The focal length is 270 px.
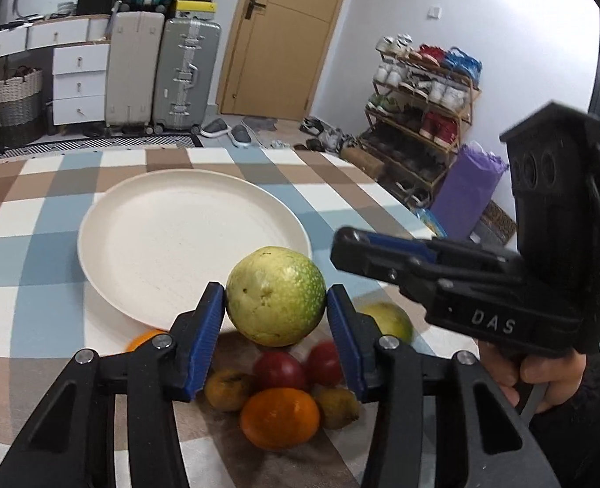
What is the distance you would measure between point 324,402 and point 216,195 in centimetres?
23.2

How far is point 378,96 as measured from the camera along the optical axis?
1.52 metres

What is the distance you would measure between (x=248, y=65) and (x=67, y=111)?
1.44 metres

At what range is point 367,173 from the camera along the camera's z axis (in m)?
1.52

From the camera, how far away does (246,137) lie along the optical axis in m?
1.55

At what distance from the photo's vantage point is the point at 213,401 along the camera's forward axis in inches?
4.94

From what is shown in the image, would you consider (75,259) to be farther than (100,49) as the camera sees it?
No

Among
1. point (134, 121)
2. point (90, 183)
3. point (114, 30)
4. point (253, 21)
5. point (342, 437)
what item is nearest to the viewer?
point (342, 437)

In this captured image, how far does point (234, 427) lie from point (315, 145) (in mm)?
1850

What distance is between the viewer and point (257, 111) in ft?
7.05

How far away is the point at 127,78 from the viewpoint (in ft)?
3.49

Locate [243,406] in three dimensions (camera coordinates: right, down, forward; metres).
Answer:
(-0.029, 0.092, 0.130)

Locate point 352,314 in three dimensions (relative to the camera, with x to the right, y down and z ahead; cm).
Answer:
(2.1, 2.8, 10.5)

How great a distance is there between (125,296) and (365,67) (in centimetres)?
225.3

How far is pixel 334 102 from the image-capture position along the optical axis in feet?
7.08

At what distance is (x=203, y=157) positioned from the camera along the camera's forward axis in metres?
0.36

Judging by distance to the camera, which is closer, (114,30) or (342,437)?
(342,437)

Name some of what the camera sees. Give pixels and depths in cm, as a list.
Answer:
- green fruit (275, 298): 11.0 cm
- white plate (195, 230): 24.1 cm
